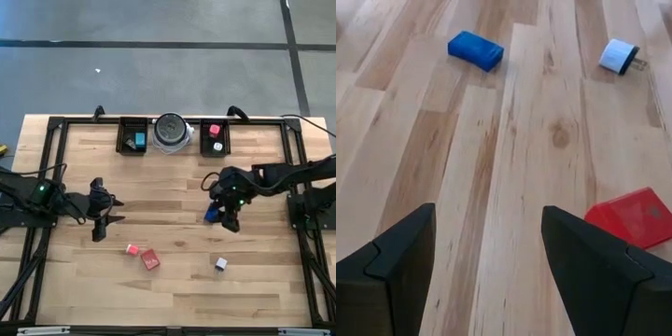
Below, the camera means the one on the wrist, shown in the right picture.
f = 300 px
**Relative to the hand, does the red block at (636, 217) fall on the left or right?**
Right for the red block at (636, 217).

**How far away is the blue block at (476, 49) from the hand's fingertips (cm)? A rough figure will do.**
My estimate: 30cm.

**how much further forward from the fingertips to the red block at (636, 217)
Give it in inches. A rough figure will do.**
Around 4in forward.

